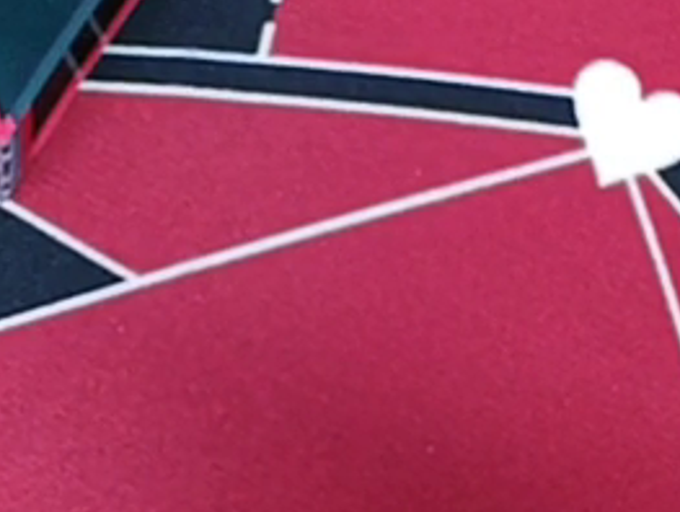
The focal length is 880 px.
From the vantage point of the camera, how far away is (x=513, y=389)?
99 mm

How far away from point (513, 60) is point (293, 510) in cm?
6.0

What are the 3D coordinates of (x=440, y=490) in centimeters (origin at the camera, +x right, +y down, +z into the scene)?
(1.1, 2.7, 9.7)

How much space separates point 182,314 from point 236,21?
1.44 inches

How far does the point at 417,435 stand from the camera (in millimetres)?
98

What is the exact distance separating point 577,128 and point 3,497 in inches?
3.26

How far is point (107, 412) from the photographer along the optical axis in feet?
0.327

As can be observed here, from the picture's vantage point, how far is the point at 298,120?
104mm

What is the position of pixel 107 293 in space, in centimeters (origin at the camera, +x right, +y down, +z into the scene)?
(-2.8, 0.4, 10.2)

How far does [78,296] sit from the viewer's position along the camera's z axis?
0.102 meters

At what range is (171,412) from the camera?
0.099 metres

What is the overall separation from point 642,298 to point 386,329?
31 mm

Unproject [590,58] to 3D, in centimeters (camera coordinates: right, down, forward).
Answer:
(3.1, -2.5, 10.4)

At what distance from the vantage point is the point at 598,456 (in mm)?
97

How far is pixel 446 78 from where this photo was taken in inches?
4.10

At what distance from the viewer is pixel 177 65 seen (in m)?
0.106
